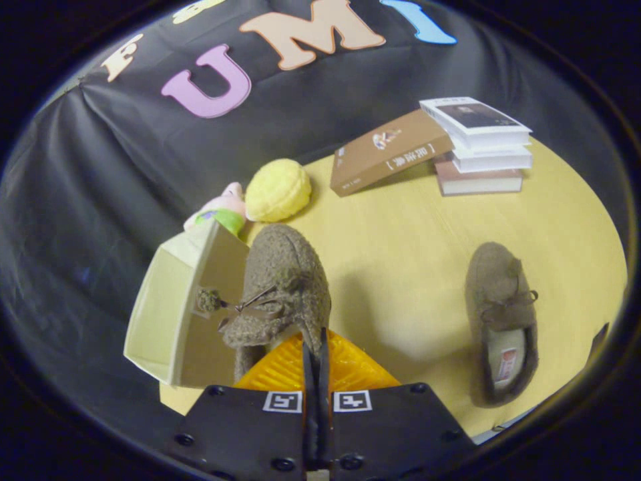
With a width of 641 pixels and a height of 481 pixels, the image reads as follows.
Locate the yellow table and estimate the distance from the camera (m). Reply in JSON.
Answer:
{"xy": [406, 240], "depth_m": 0.334}

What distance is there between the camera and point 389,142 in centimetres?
39.4

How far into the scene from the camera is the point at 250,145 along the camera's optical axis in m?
0.678

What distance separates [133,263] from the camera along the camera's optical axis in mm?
621

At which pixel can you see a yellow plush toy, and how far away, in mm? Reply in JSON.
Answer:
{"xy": [278, 190], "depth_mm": 434}

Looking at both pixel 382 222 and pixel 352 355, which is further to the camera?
pixel 382 222

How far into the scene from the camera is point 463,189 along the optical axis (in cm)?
31.7

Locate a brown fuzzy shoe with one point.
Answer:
[282, 286]

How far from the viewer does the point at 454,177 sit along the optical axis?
0.316m

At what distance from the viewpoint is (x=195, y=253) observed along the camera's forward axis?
15.33 inches

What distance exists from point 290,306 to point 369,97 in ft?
2.311

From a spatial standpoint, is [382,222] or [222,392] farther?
[382,222]

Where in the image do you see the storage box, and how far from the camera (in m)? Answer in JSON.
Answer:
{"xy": [169, 313], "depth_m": 0.332}

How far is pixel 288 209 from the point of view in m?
0.462

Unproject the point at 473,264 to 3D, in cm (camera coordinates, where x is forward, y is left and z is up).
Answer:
(25.5, -21.7, -3.7)

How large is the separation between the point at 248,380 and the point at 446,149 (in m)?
0.436

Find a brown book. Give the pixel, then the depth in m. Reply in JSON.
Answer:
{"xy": [390, 151], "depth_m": 0.374}

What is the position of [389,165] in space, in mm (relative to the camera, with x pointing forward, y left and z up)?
(376, -129, 163)

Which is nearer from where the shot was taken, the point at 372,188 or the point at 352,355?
the point at 352,355

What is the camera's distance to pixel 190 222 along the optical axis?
545 millimetres

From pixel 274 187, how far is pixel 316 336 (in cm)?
38.3

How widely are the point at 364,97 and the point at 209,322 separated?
0.744 metres
